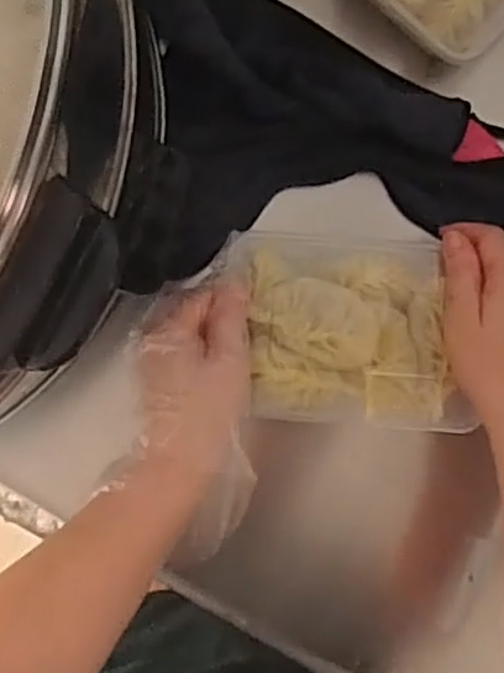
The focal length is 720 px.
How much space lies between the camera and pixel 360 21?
0.527 metres

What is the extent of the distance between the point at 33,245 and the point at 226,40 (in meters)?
0.237

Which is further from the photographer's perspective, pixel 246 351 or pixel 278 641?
pixel 278 641

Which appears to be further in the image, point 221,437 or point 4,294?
point 221,437

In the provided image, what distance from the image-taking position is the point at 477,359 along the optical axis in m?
0.412

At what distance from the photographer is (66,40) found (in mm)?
277

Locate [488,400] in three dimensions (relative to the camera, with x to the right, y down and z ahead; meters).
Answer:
(0.134, 0.035, 0.409)

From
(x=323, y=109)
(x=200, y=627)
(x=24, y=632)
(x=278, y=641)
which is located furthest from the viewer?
(x=200, y=627)

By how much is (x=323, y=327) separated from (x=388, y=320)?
0.042m

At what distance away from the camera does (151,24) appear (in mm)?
481

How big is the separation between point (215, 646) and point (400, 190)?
41.8 centimetres

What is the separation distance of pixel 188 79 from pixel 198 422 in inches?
9.48

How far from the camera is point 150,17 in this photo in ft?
1.580

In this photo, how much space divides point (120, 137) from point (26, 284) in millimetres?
112

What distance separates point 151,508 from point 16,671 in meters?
0.094

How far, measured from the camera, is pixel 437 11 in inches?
17.40

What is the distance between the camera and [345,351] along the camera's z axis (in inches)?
17.46

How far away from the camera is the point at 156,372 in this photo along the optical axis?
40.8 cm

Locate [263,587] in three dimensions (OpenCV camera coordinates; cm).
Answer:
(1.3, 27.4, 81.1)

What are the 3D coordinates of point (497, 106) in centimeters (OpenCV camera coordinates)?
(18.8, -17.7, 53.7)

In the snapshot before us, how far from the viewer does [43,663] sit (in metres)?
0.348

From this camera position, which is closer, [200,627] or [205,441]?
[205,441]

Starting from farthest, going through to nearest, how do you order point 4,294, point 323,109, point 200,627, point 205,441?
point 200,627, point 323,109, point 205,441, point 4,294
